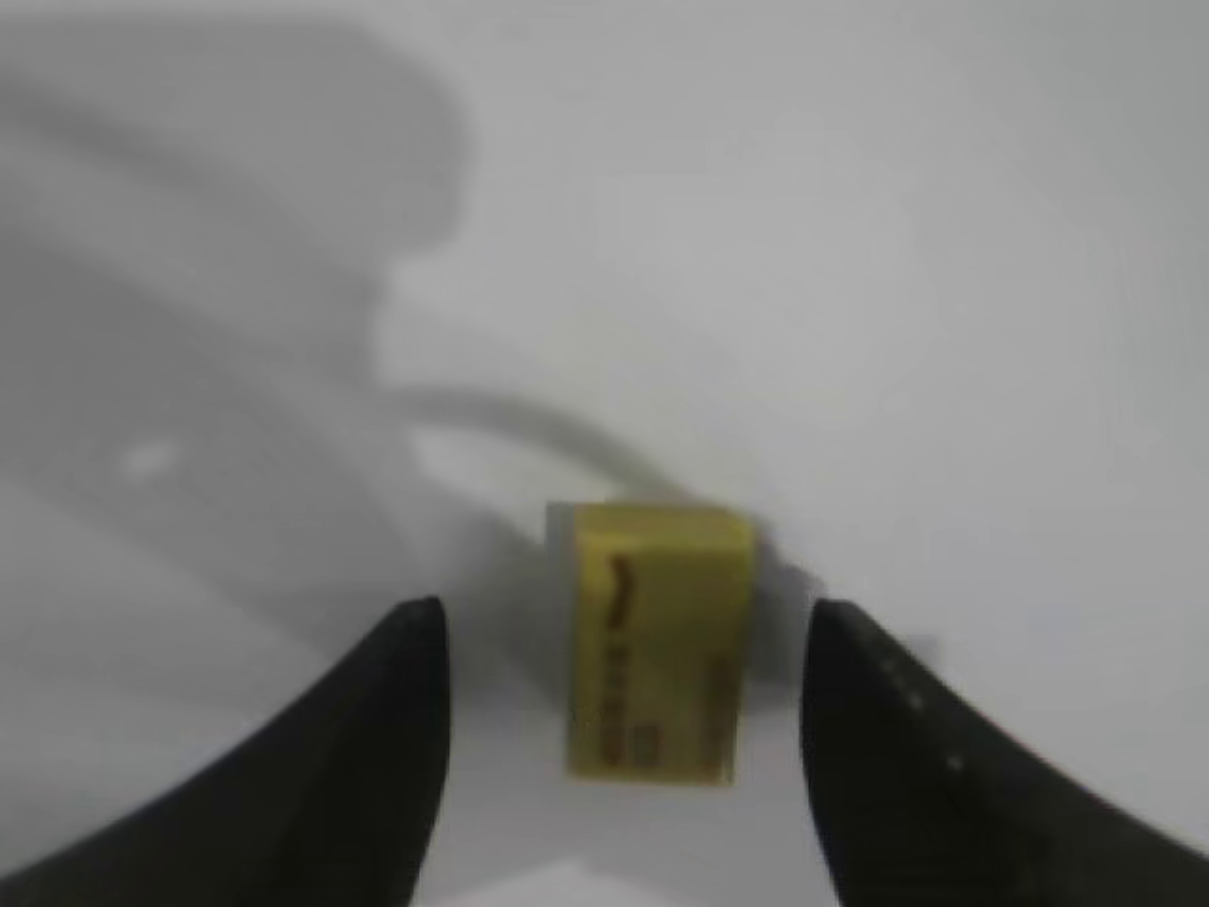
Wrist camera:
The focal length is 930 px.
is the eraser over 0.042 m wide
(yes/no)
No.
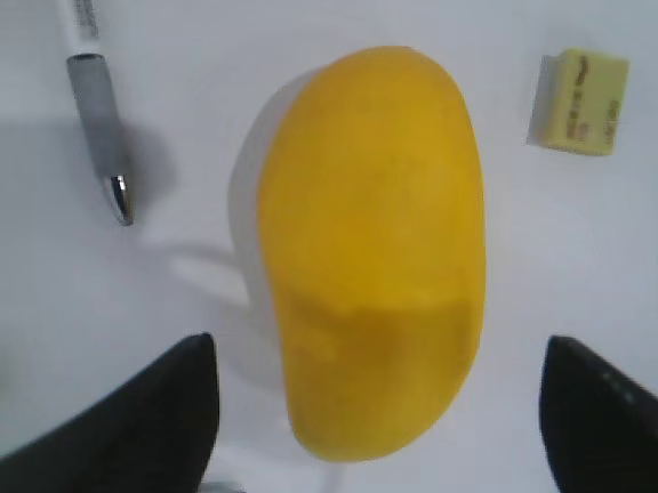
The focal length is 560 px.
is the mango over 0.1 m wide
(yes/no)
No.
